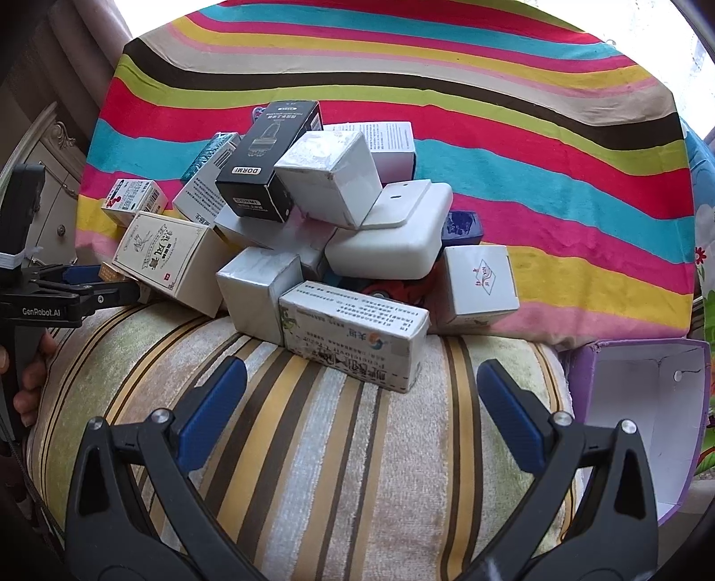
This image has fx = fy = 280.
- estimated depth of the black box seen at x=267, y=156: 0.143 metres
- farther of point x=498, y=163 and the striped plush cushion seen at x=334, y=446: Point x=498, y=163
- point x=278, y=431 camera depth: 0.098 metres
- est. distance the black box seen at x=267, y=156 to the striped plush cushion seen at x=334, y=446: 0.152 metres
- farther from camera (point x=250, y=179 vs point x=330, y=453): Point x=250, y=179
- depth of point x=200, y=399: 0.075 metres
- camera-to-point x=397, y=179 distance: 0.214 metres
